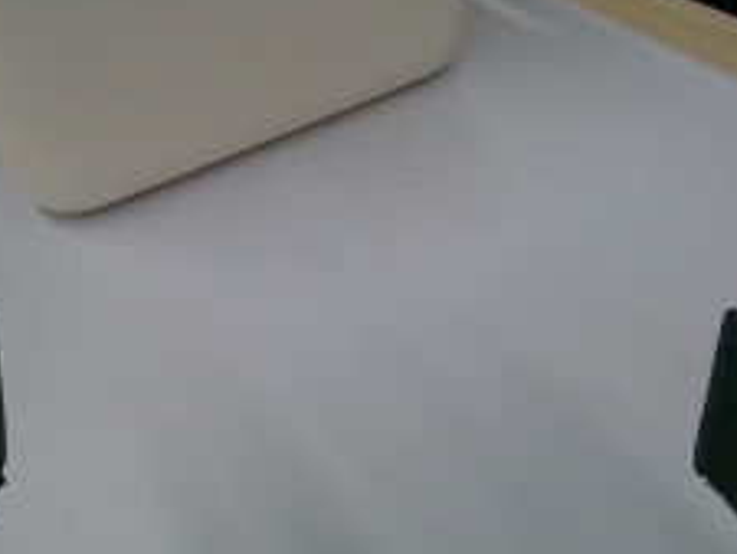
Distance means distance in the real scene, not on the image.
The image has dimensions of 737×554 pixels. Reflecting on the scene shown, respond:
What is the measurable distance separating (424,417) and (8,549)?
0.457 ft

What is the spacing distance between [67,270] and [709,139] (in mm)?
292

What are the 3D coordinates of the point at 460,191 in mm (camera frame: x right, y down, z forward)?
(39, -38, 321)

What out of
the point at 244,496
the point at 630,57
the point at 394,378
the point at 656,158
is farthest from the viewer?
the point at 630,57

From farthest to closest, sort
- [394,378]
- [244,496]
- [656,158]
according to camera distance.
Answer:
[656,158] > [394,378] > [244,496]

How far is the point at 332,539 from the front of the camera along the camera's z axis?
21.4 cm

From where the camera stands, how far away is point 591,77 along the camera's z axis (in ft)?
1.250

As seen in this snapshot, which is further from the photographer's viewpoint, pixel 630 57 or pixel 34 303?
pixel 630 57

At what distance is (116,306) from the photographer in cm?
27.7

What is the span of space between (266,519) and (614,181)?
0.209 meters

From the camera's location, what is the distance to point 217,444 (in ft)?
0.770

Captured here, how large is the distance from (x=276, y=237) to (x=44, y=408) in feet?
0.381

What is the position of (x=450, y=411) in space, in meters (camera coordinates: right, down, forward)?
(0.026, 0.045, 0.244)

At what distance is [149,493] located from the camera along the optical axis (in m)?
0.222

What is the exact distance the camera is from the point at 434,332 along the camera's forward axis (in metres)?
0.268

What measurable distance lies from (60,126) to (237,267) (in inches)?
3.56

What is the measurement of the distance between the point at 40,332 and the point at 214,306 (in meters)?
0.069

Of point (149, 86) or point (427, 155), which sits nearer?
point (149, 86)

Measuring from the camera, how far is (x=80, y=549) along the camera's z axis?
210 mm

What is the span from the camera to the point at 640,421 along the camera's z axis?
9.53 inches

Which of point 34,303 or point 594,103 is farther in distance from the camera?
point 594,103

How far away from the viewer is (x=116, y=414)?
9.53 inches

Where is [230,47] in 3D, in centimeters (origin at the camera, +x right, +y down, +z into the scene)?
(-5.8, -9.6, 29.1)
